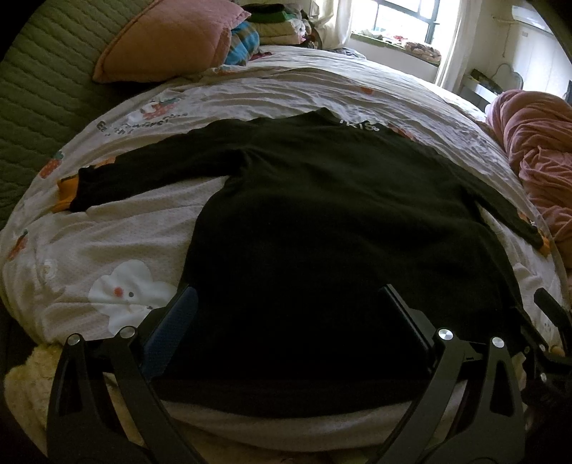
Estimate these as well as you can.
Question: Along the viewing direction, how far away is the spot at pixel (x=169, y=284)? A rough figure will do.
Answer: around 17cm

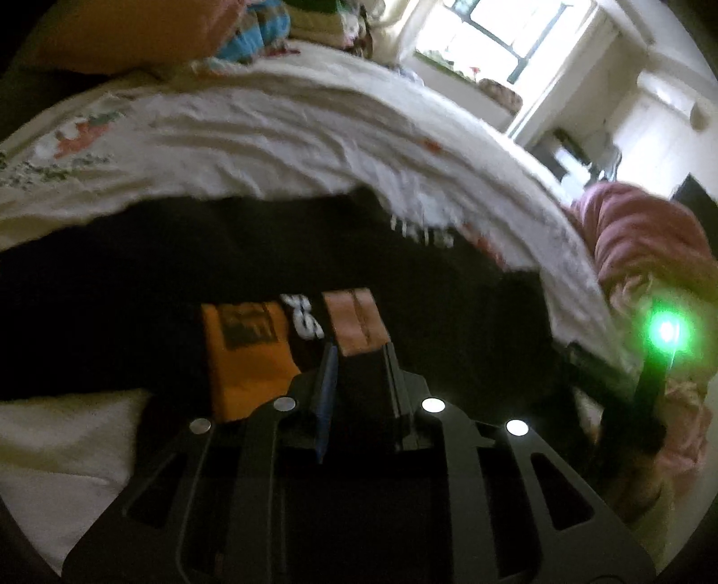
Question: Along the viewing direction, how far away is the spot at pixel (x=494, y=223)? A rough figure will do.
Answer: around 41cm

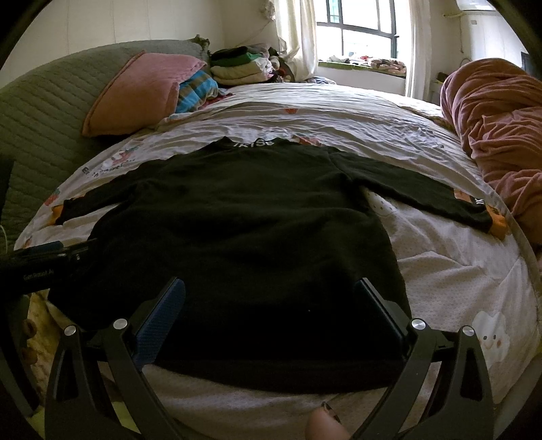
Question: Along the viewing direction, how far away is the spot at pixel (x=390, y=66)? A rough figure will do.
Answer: around 181cm

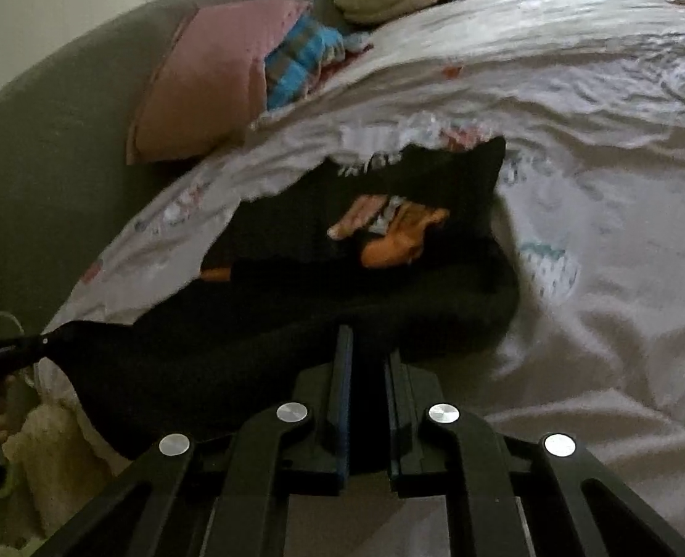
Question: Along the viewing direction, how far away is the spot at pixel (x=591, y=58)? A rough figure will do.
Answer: around 43cm

